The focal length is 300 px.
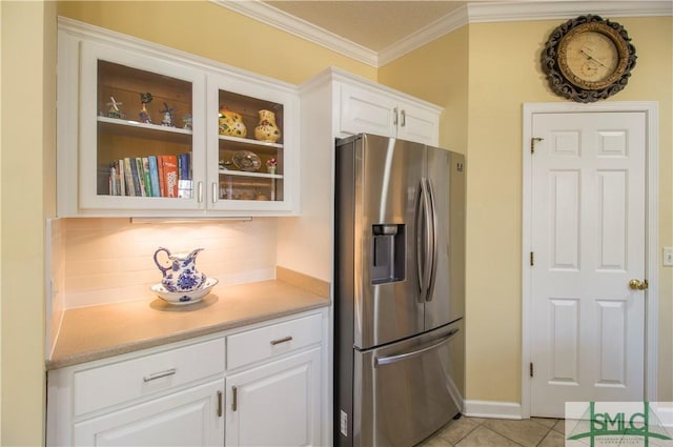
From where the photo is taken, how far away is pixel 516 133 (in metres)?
2.07

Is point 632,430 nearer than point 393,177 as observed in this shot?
No

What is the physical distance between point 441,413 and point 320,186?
160cm

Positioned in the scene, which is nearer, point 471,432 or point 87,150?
point 87,150

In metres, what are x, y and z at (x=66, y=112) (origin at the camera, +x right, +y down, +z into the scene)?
(-1.08, -0.45, 1.22)

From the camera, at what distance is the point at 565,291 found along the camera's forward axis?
2.04 metres

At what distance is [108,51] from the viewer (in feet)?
4.26

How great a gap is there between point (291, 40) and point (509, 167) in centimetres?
181

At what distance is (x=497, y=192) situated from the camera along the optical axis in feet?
6.89

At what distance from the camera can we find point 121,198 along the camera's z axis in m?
1.35

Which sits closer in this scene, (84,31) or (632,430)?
(84,31)

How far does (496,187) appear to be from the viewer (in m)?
2.10

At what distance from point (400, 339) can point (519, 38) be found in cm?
215

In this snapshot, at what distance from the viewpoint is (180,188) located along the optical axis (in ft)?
4.95

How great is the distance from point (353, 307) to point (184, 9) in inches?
78.5

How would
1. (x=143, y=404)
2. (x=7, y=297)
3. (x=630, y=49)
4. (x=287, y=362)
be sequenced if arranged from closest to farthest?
(x=7, y=297)
(x=143, y=404)
(x=287, y=362)
(x=630, y=49)

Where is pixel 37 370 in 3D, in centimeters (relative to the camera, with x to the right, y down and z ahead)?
(-93, 46, 94)

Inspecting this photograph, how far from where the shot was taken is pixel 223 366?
133cm

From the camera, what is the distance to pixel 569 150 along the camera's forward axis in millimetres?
2016

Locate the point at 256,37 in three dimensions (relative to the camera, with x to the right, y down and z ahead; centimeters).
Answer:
(-55, -128, 208)

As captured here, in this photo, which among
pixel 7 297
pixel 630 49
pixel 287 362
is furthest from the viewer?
pixel 630 49

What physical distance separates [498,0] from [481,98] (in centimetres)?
62

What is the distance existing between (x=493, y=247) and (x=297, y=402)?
1.59 metres
